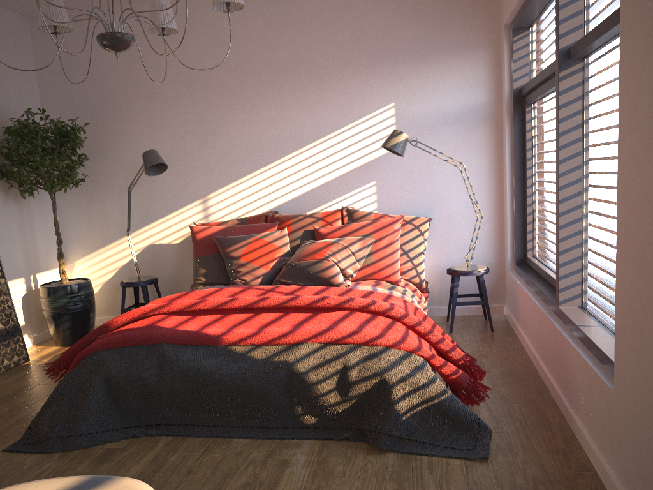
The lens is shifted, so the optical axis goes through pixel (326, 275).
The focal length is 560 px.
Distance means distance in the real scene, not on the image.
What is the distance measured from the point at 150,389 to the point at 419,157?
2996mm

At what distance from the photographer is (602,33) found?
2.43 metres

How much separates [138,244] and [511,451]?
4.01 metres

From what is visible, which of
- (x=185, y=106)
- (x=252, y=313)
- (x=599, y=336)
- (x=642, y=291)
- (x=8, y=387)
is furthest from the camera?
(x=185, y=106)

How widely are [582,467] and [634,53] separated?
1.64 meters

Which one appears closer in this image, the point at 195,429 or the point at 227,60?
the point at 195,429

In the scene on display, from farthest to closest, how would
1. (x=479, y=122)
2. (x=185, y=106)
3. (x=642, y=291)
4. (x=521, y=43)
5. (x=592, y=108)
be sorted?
(x=185, y=106), (x=479, y=122), (x=521, y=43), (x=592, y=108), (x=642, y=291)

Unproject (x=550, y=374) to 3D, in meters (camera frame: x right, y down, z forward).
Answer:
(1.28, 0.56, 3.23)

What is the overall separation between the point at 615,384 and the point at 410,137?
3150 mm

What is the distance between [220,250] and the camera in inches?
175

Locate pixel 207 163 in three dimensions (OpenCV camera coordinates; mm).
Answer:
(-1081, -1027, 5132)

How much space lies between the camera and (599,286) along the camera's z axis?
2.83m

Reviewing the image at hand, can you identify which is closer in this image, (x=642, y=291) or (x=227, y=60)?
(x=642, y=291)

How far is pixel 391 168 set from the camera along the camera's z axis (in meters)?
4.88

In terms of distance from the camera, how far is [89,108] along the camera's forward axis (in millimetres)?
5219

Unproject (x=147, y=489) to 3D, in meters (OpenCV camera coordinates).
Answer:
(-0.26, 0.31, 0.83)

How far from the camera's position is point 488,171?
15.6 feet

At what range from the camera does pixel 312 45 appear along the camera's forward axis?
4799 mm

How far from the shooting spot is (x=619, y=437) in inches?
82.2

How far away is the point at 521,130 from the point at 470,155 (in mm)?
480

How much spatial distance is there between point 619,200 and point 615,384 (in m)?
0.68

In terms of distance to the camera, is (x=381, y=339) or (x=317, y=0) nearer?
(x=381, y=339)

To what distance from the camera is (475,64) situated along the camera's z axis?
462cm
